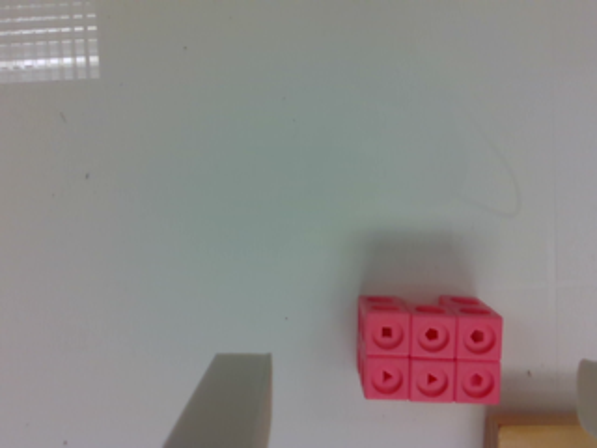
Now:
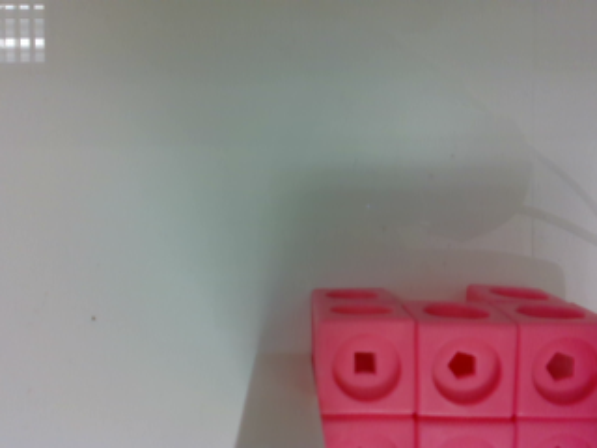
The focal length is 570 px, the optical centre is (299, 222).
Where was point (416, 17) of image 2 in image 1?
[449, 157]
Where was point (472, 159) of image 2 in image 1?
[480, 229]
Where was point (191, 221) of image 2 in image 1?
[334, 266]
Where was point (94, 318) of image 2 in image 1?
[287, 317]
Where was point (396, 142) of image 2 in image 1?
[440, 222]
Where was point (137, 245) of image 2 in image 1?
[307, 279]
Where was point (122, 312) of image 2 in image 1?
[301, 313]
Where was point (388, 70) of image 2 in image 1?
[435, 185]
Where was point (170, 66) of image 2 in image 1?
[322, 188]
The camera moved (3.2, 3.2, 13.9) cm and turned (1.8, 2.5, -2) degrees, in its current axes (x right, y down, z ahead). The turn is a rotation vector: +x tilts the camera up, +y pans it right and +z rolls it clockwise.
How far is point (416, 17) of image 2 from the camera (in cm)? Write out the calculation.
Match in image 1: (449, 157)
Lens distortion: small
Corrected for the turn = (449, 157) rotated by (-1.8, -2.5, 2) degrees = (424, 180)
Disparity in y = 180 - 17 = 163 px
Pixels from centre = 180 - 222 = -42 px
Depth = (focal length · move down - pixels from centre · move ahead) / disparity = (570 · 3.2 - (-42) · 13.9) / 163 = (1824 - (-583.8)) / 163 = 2407.8 / 163 = 14.8 cm
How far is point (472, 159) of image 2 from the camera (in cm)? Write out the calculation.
Match in image 1: (480, 229)
Lens distortion: small
Corrected for the turn = (480, 229) rotated by (-1.8, -2.5, 2) degrees = (452, 253)
Disparity in y = 253 - 159 = 94 px
Pixels from centre = 253 - 222 = 31 px
Depth = (focal length · move down - pixels from centre · move ahead) / disparity = (570 · 3.2 - 31 · 13.9) / 94 = (1824 - 430.9) / 94 = 1393.1 / 94 = 14.8 cm
